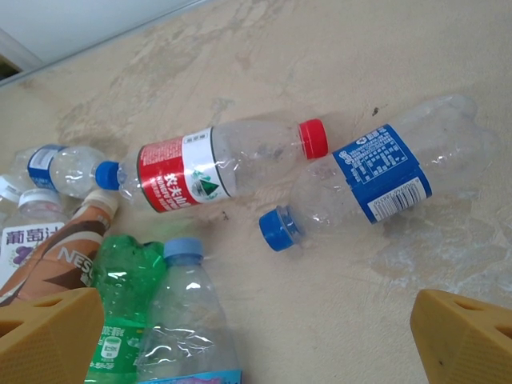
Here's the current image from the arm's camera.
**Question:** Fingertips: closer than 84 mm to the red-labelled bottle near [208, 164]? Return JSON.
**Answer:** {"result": false}

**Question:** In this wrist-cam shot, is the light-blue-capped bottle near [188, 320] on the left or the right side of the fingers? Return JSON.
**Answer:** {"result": "left"}

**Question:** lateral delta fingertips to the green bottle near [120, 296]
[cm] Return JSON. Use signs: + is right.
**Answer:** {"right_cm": -10.4}

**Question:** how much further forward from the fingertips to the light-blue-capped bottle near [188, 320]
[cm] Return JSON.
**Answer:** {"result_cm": 8.6}

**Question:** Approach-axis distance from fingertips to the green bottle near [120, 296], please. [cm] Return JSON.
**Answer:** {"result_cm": 10.7}

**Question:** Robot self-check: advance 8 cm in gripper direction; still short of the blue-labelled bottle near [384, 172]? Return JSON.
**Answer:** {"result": true}

